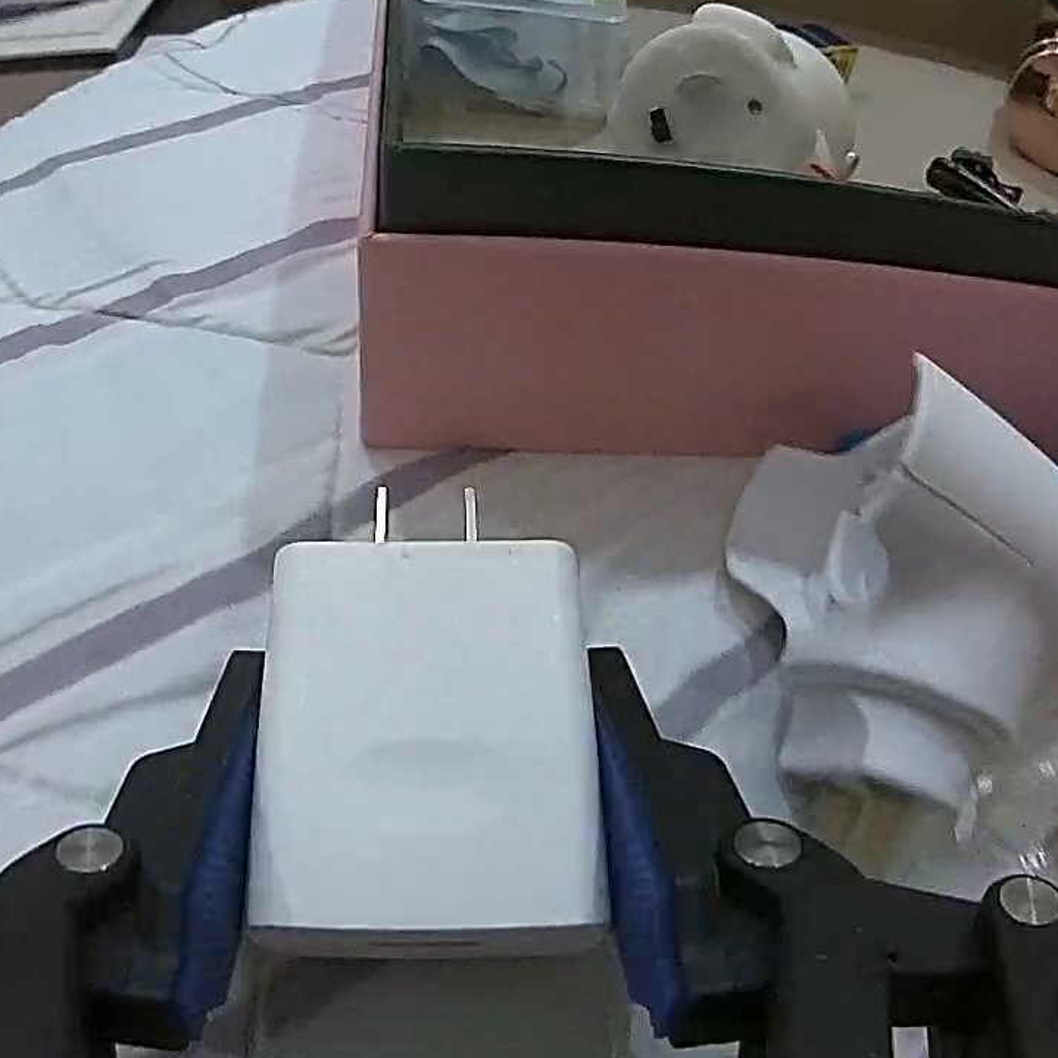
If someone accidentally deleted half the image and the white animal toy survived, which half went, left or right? left
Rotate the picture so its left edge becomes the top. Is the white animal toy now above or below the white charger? below
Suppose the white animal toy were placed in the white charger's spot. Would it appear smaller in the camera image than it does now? no
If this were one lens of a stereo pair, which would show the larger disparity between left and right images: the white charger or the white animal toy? the white charger
